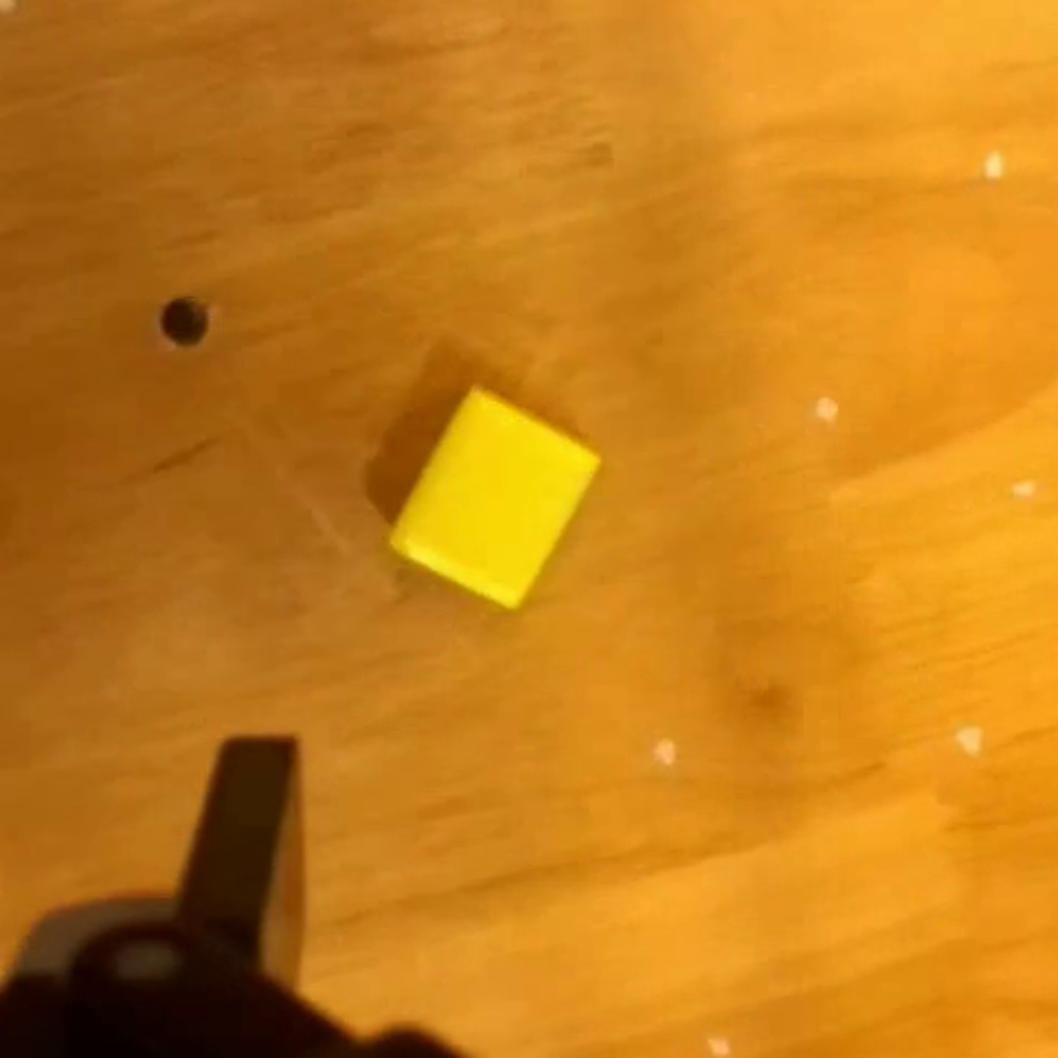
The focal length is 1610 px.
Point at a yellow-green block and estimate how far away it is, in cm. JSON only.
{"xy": [505, 473], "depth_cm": 30.2}
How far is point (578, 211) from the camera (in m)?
0.311
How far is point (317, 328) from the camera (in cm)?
30.9
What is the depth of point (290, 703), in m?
0.329
